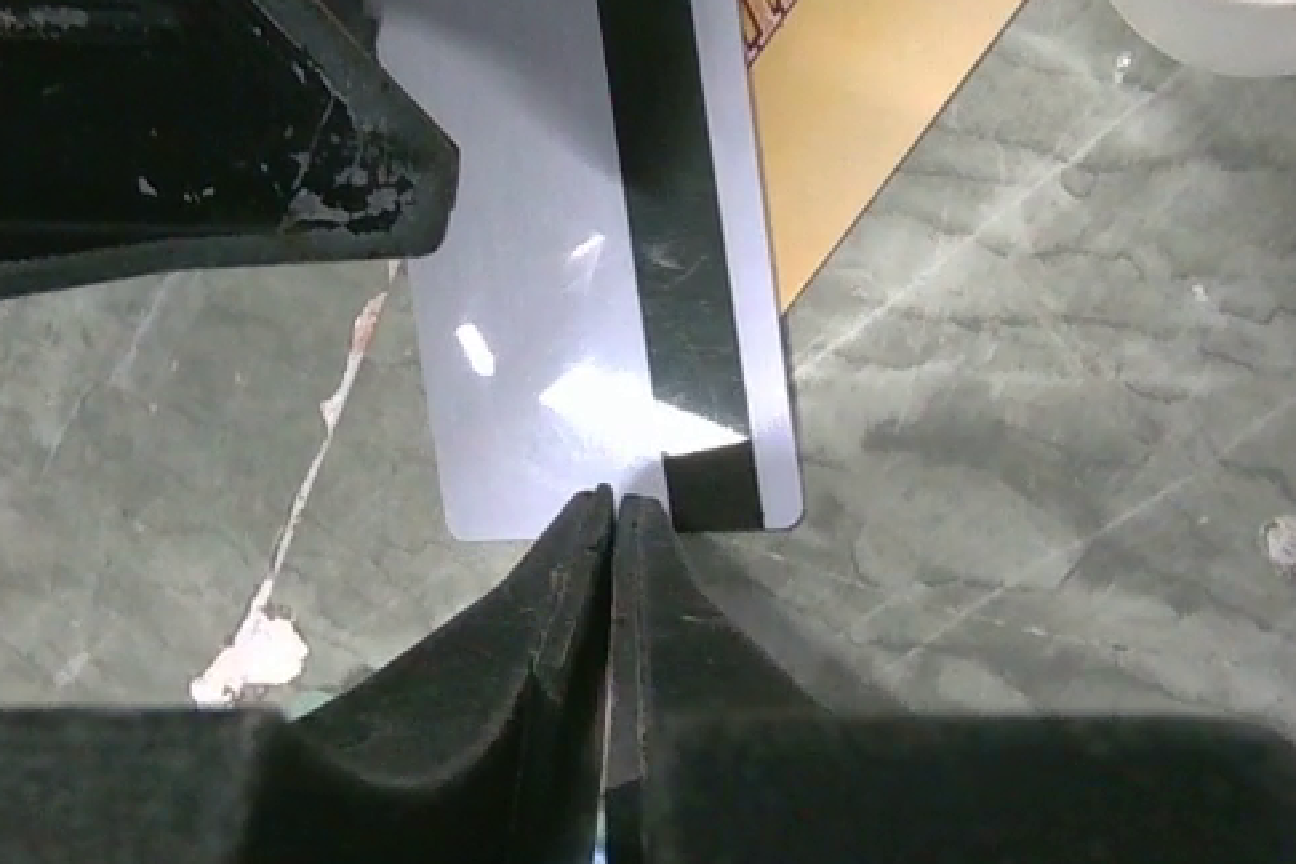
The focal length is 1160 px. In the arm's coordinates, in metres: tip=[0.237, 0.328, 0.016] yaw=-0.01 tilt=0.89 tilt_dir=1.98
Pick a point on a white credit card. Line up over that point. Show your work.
White credit card: pixel (601, 342)
Spot straight below the gripper: (635, 512)
Error right in the image ≈ -0.004 m
Error up in the image ≈ 0.023 m
Image right, in the arm's axes = (cos(yaw), sin(yaw)) = (cos(-0.01), sin(-0.01)) = (1.000, -0.010)
Image up, in the arm's axes = (-sin(yaw), cos(yaw)) = (0.010, 1.000)
Move = error right × image right + error up × image up = -0.004 × (1.000, -0.010) + 0.023 × (0.010, 1.000) = (-0.004, 0.023) m
Goal = tip + move = (0.237, 0.328) + (-0.004, 0.023) = (0.233, 0.351) m
Length of the move = √((-0.004)² + 0.023²) = 0.023 m
Lined up to begin with (within 0.02 m)? 0.023 ≥ 0.02, so no
